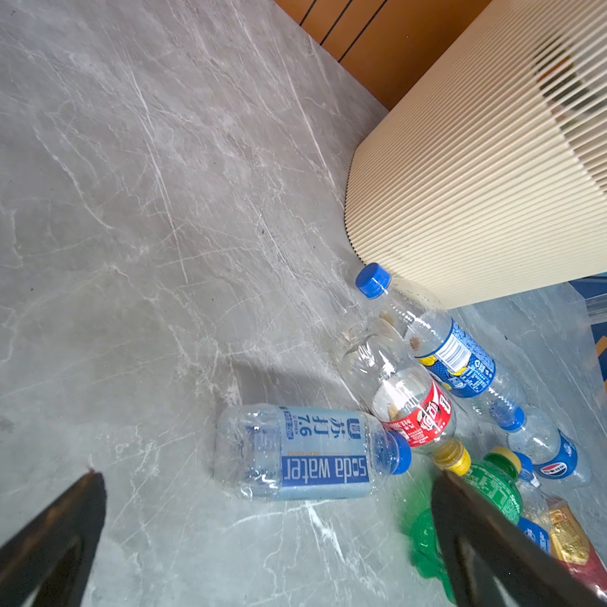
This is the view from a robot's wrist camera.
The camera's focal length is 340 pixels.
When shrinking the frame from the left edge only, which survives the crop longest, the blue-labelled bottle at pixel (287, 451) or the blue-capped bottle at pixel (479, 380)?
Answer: The blue-capped bottle.
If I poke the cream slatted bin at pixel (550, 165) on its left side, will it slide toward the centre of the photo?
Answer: No.
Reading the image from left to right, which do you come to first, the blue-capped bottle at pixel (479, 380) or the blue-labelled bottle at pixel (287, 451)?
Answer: The blue-labelled bottle.
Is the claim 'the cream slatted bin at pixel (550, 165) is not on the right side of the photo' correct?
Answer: No.
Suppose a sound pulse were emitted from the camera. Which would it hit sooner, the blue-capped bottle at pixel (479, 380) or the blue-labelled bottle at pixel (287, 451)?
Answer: The blue-labelled bottle.
